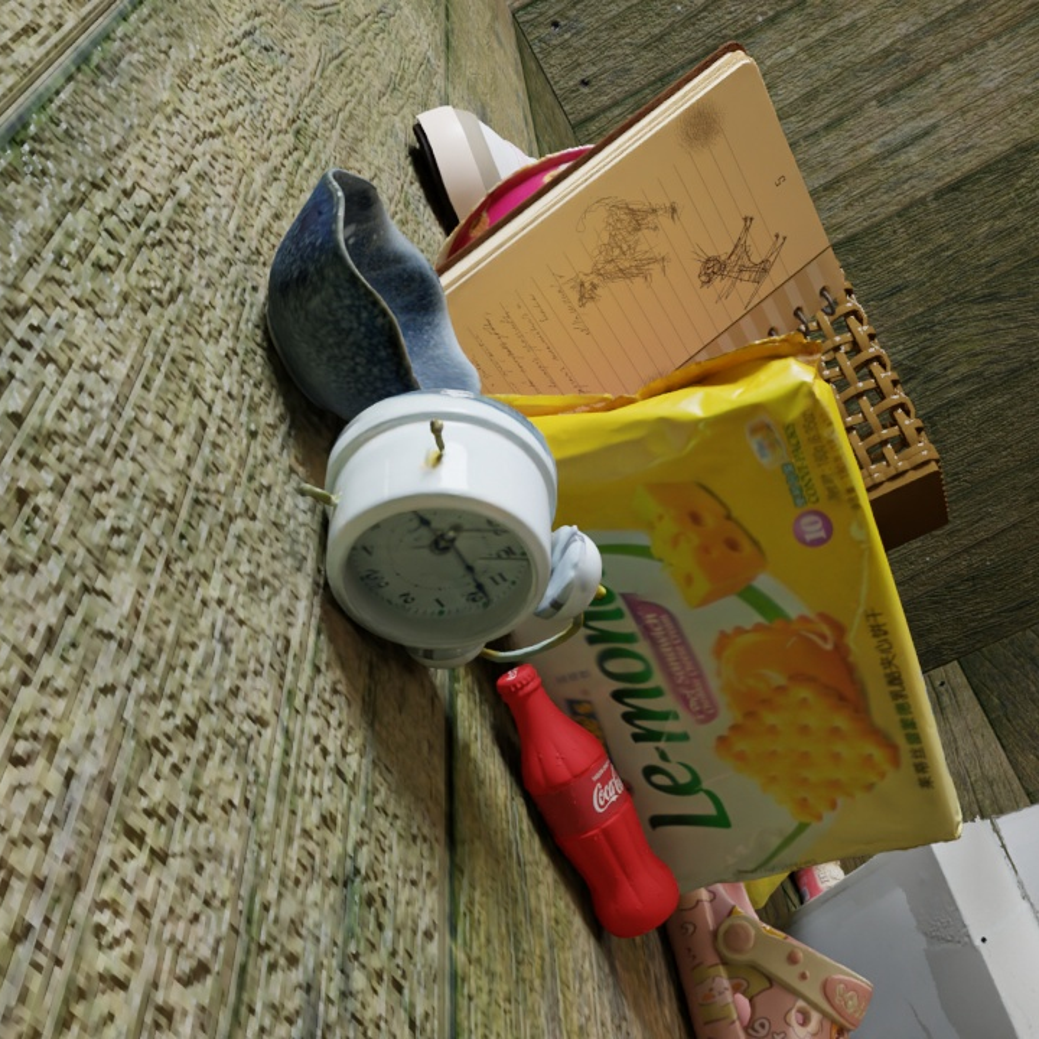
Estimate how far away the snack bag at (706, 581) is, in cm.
56.3
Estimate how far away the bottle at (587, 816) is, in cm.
54.5
